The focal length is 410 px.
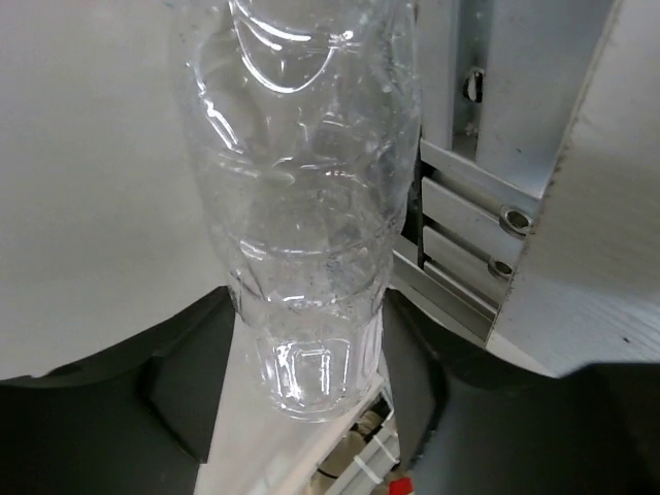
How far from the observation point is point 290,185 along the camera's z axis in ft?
0.342

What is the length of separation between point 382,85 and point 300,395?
0.118 meters

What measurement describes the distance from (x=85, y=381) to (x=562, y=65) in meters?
0.097

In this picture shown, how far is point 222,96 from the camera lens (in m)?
0.095

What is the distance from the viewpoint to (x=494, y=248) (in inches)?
5.27

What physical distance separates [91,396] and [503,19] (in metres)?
0.097

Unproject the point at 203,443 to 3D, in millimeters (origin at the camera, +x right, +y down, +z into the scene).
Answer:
(-33, 54, 113)

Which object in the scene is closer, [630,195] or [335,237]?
[630,195]

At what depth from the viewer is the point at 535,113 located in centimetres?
8.3

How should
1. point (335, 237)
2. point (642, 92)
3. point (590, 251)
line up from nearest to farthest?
point (642, 92) → point (590, 251) → point (335, 237)

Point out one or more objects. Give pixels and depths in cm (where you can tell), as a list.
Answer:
- clear bottle [303,186]
- grey metal rail [465,222]: 13.6 cm

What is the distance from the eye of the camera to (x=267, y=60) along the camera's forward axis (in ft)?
0.294

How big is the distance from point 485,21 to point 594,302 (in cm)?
6.4

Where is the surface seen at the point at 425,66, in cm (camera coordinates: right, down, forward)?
(2.7, -4.8, 10.5)

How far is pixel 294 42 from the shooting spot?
87mm

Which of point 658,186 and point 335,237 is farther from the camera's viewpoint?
point 335,237

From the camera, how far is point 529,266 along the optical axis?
0.317 ft

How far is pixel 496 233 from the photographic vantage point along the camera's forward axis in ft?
0.415
